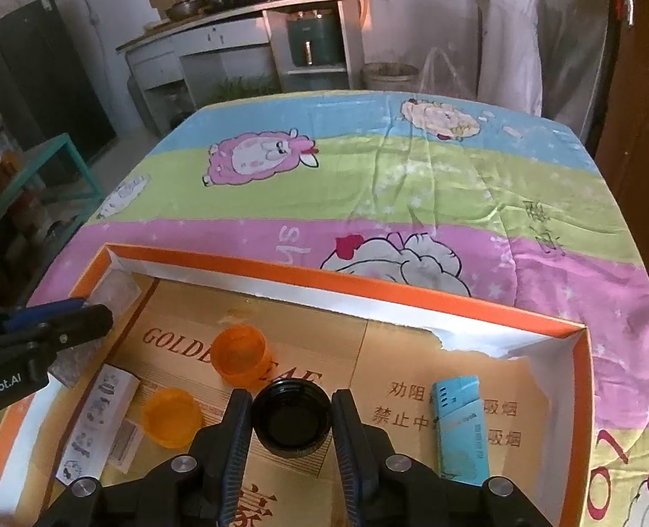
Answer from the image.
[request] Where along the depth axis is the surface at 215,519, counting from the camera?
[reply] 53 millimetres
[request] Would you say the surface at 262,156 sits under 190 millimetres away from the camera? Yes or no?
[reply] No
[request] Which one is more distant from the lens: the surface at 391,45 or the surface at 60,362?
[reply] The surface at 391,45
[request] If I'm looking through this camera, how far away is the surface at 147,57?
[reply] 1368 millimetres
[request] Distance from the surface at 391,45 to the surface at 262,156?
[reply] 1673 millimetres
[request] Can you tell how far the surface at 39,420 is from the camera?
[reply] 145 millimetres
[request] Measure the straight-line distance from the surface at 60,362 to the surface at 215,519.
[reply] 155 millimetres
